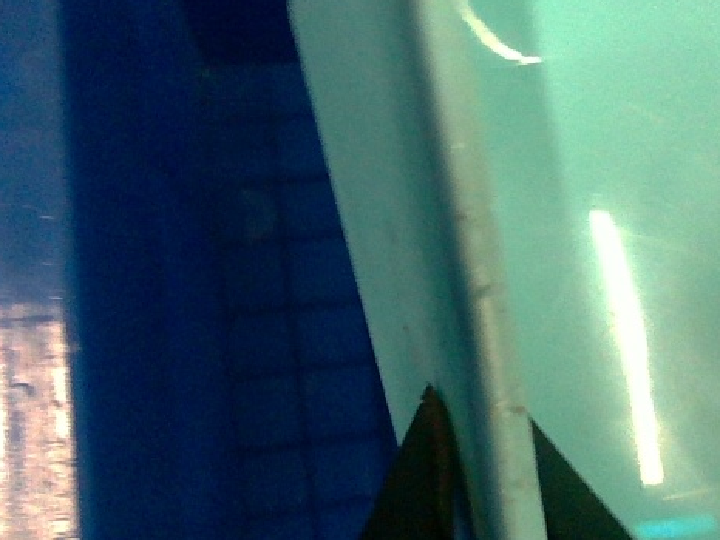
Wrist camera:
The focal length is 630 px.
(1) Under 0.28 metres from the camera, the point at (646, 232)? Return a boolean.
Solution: true
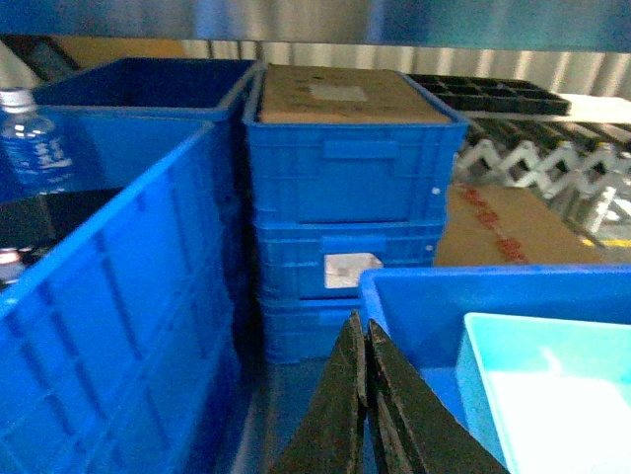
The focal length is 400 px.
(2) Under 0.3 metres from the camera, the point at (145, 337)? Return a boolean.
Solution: false
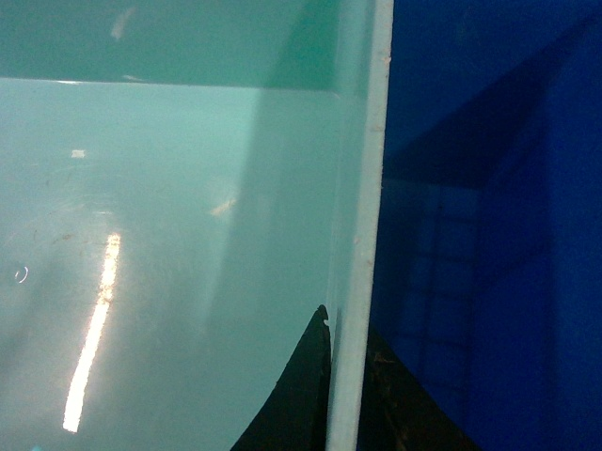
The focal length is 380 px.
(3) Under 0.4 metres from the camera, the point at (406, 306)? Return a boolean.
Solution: true
